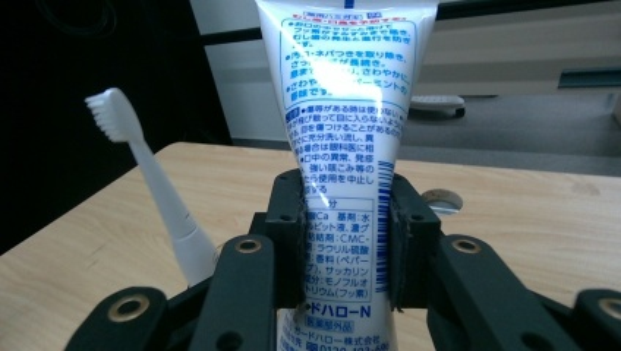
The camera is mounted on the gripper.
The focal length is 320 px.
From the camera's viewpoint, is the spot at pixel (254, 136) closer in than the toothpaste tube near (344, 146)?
No.

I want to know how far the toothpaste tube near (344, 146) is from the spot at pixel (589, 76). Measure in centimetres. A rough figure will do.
137 cm.

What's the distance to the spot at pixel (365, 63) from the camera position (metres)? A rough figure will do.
0.08 m.

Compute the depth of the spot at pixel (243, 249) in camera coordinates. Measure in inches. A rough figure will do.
3 in.

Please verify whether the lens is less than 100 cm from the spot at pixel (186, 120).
No.

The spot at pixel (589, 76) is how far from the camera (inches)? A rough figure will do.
41 in.

